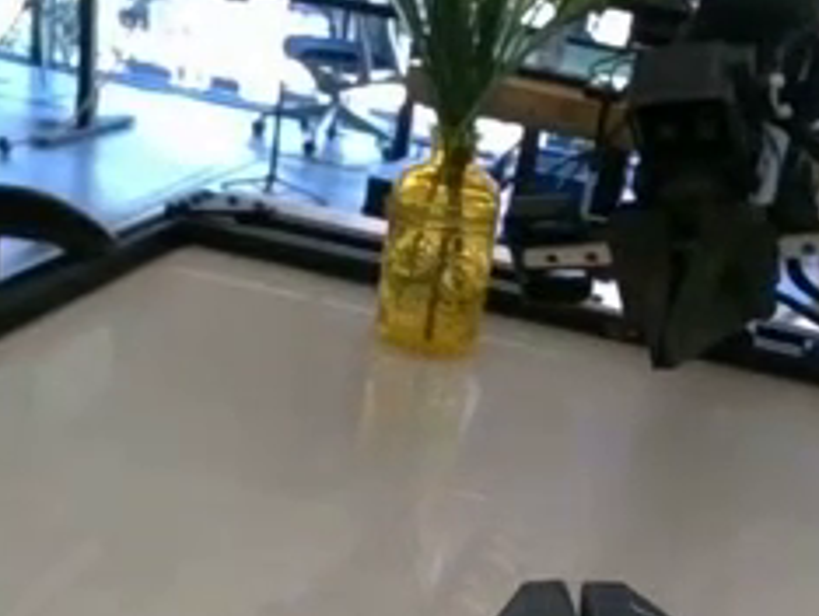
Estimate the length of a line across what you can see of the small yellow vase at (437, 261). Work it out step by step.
Real size: about 11.9 cm
Endpoints: (426, 350), (452, 142)
Size in pixels = sqrt((452 - 426)^2 + (350 - 142)^2) = 210 px
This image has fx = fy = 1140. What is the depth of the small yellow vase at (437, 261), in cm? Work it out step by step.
Depth = focal length * real size / size in pixels = 1140 * 11.9 / 210 = 64.6 cm
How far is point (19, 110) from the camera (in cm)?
454.2
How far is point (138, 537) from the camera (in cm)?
43.1
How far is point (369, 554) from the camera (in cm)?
44.7
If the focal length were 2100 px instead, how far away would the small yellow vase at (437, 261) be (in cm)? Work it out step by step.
Depth = focal length * real size / size in pixels = 2100 * 11.9 / 210 = 119.0 cm
